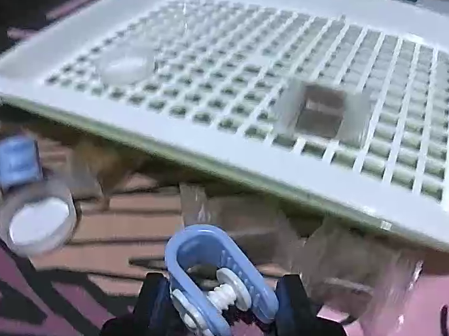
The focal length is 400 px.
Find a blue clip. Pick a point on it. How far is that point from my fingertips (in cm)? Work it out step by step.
Where the fingertips would meet: at (222, 292), depth ≈ 12.9 cm
Blue clip: at (200, 243), depth ≈ 13.0 cm
Forward = object depth − fingertip depth = 13.0 − 12.9 = 0.1 cm
Right of the fingertips ≈ -0.7 cm
Down from the fingertips ≈ -1.6 cm
Straight-line distance = √(forward² + right² + down²) = √(0.1² + (-0.7)² + (-1.6)²) = 1.7 cm
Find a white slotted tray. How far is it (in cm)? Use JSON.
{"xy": [429, 175], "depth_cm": 18.5}
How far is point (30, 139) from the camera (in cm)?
17.9
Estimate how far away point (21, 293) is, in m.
0.157
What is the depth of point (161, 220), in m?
0.186
